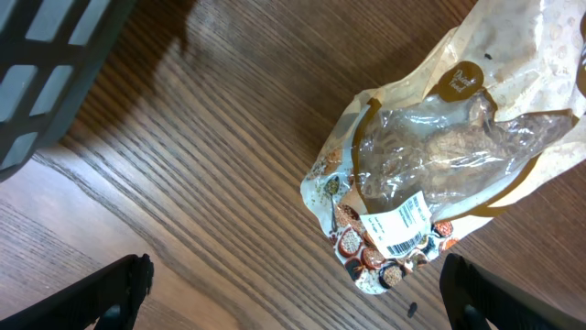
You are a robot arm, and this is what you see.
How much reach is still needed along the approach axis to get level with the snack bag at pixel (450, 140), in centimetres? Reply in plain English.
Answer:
The fingertips would draw even with the snack bag at pixel (450, 140) after a forward move of 7.7 centimetres.
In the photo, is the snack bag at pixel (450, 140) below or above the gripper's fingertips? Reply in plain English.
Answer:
The snack bag at pixel (450, 140) appears above the gripper's fingertips in the photo.
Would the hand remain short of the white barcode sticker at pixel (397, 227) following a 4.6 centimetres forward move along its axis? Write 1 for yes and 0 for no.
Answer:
1
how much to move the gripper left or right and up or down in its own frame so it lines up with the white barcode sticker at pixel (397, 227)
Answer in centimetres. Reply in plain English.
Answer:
Aligning the claw with the white barcode sticker at pixel (397, 227) in the gripper's frame takes 6.2 centimetres to the right and 3.9 centimetres down.
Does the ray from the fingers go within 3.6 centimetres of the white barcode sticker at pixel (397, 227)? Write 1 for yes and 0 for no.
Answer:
0
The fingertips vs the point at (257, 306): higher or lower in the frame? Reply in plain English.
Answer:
The fingertips are higher in the frame.
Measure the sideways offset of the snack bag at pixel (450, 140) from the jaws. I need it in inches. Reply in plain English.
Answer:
The side-to-side move that centers the gripper on the snack bag at pixel (450, 140) is 3.3 inches to the right.
